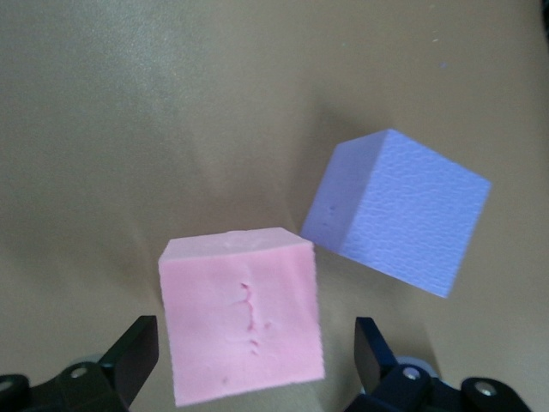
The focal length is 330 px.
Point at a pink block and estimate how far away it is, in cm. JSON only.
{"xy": [238, 289], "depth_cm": 13.4}
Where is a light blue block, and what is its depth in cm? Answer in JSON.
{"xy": [397, 208], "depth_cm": 14.7}
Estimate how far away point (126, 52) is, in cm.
17.4
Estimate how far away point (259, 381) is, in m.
0.137
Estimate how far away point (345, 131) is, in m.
0.203
